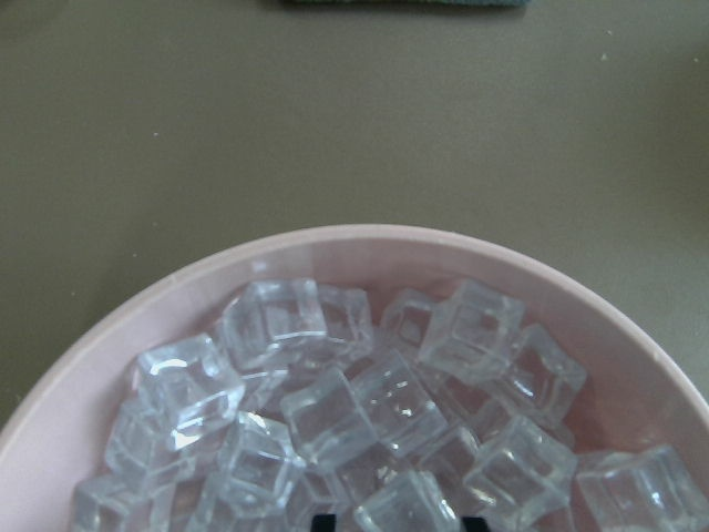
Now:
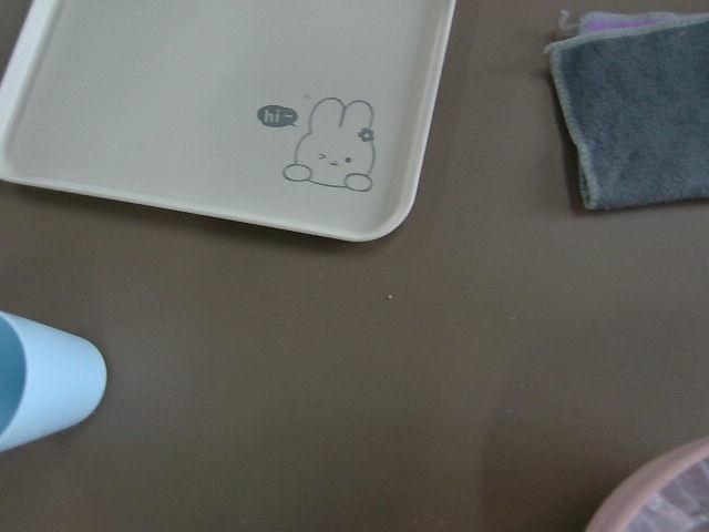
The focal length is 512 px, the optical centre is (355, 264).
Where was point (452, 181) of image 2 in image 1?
out of view
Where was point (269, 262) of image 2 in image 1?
out of view
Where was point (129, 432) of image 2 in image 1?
out of view
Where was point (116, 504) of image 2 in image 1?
out of view
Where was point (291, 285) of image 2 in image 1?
out of view
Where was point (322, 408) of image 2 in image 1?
out of view
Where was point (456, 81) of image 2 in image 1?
out of view
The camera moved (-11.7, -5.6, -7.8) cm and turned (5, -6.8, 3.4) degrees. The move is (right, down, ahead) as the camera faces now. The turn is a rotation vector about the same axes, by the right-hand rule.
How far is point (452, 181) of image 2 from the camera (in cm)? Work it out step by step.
Same point in image 1: out of view, so can't triangulate
Estimated depth ≈ 31.1 cm
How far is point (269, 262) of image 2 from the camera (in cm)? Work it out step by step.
Same point in image 1: out of view, so can't triangulate
Estimated depth ≈ 31.0 cm
